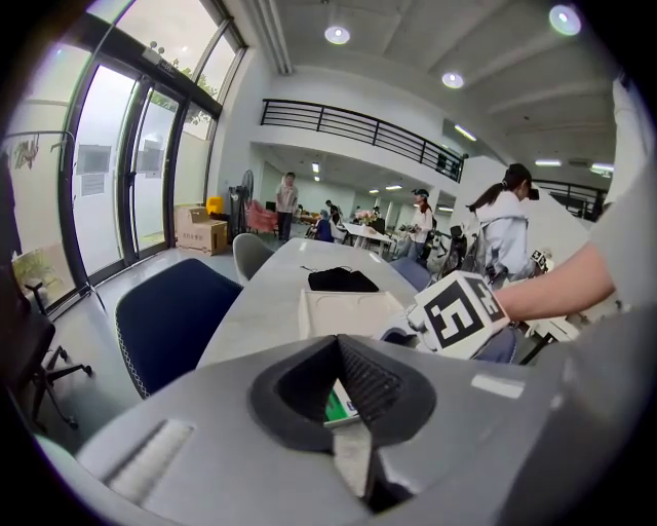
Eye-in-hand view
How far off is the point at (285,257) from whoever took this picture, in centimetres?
71.8 cm.

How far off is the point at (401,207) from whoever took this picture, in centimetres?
488.8 cm.

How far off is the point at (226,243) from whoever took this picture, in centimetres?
237.8 cm.

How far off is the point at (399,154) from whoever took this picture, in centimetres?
319.3 cm.

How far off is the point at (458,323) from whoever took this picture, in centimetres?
11.3 cm.

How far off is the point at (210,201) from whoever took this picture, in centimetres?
227.9 cm.

